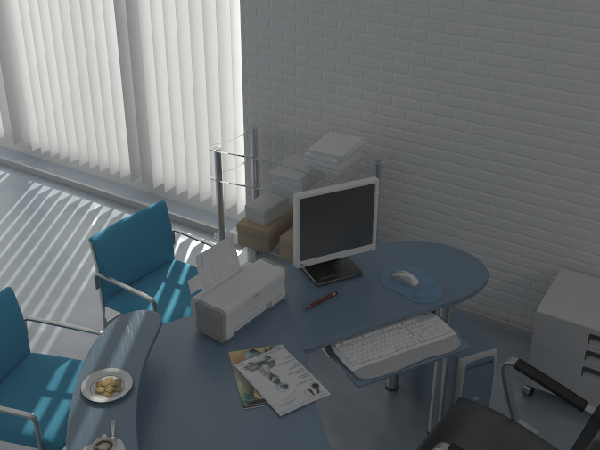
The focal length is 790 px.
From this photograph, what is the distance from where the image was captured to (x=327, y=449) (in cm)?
247

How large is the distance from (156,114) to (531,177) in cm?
250

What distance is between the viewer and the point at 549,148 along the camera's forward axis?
3732mm

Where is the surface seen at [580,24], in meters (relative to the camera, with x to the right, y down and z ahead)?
(1.22, -0.87, 3.42)

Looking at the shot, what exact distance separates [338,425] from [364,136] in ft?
4.98

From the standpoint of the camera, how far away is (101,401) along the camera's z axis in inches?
95.5

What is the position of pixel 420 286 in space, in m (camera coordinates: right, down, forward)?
(0.49, 0.25, 3.25)

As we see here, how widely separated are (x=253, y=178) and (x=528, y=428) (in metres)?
1.98

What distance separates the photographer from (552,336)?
3619mm

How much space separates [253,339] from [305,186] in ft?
4.53

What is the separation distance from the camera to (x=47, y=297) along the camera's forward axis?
450 centimetres

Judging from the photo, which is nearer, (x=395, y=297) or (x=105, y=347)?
(x=105, y=347)

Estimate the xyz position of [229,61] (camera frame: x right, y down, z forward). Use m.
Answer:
(-0.42, -0.98, 4.69)

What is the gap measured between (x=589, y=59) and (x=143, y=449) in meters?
2.46

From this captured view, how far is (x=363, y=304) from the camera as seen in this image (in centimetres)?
315

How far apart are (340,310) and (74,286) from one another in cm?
209

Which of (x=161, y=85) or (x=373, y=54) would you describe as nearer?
(x=373, y=54)

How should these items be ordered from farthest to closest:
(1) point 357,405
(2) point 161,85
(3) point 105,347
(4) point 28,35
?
(4) point 28,35
(2) point 161,85
(1) point 357,405
(3) point 105,347

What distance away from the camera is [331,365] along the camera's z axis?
4002mm

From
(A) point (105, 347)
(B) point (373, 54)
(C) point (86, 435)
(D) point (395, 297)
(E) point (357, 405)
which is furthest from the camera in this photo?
(B) point (373, 54)

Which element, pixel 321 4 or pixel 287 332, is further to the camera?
pixel 321 4

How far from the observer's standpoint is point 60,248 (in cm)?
497

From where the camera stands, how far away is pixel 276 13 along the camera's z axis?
4206 mm
